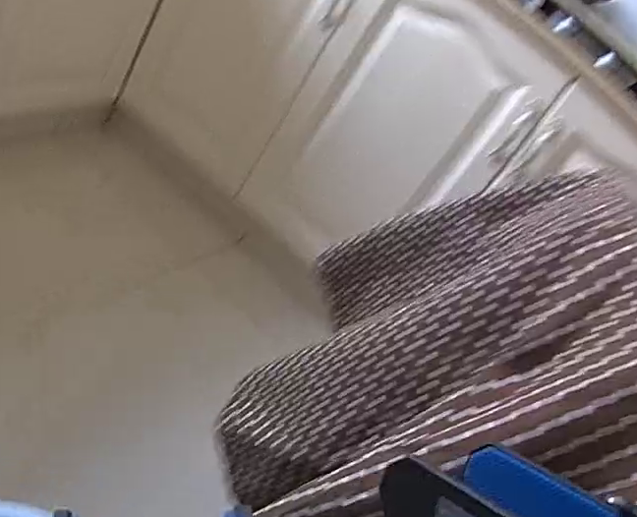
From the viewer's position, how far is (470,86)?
1.06m

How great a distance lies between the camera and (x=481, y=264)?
0.39 metres

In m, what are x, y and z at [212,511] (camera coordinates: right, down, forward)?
(-0.148, 0.374, 0.835)

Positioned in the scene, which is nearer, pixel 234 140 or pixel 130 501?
pixel 130 501

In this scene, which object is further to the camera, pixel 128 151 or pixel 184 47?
pixel 128 151

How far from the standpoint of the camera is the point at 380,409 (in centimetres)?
38.1

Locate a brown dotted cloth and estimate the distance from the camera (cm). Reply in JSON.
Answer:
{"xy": [536, 348], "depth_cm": 28.5}

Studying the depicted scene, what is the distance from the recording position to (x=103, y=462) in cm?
78.8

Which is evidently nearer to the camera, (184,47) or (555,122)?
(555,122)

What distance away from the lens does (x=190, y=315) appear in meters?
1.12

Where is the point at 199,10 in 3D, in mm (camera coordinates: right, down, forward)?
(-230, -560, 1260)

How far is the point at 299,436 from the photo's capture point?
42.3 centimetres

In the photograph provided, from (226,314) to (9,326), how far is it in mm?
442

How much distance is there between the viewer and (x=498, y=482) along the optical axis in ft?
0.56

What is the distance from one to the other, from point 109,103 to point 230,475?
1.18 meters

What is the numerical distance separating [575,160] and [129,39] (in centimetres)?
97.5

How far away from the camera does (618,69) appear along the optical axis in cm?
102.1

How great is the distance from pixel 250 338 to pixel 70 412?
0.43m
